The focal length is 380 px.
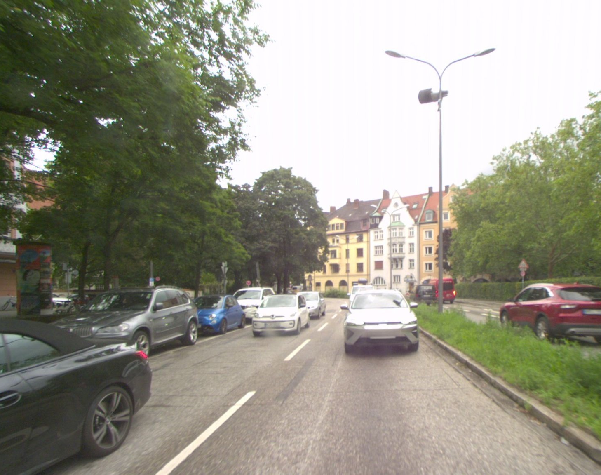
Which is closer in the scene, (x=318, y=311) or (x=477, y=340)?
(x=477, y=340)

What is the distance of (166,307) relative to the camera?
10.5 m

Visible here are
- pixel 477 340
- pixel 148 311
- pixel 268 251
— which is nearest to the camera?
pixel 477 340

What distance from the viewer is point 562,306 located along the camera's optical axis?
321 inches

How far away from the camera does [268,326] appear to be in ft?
41.3

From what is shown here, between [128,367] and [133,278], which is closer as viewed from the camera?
[128,367]

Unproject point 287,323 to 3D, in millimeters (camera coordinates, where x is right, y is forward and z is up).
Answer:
(-370, 12620, -2903)

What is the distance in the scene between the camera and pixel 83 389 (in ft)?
11.7

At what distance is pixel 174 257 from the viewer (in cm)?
2073

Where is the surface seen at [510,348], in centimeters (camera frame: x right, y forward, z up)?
(431, 686, -221)

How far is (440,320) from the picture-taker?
1244cm

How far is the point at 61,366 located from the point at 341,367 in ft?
17.4

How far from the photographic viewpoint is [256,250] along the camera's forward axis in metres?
40.7

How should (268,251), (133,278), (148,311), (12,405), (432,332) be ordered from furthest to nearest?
(133,278) > (268,251) > (432,332) > (148,311) > (12,405)

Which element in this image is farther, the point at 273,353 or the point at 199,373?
the point at 273,353

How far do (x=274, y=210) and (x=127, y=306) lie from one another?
34.6m

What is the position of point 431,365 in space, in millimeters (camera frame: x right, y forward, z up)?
(2835, 7429, -2716)

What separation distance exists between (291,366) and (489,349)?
4.32 meters

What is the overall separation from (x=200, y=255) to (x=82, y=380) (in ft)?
77.8

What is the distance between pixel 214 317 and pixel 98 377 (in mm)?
10165

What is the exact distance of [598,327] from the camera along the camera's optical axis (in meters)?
7.31

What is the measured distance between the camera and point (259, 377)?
7.24 m

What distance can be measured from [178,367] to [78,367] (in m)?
5.38
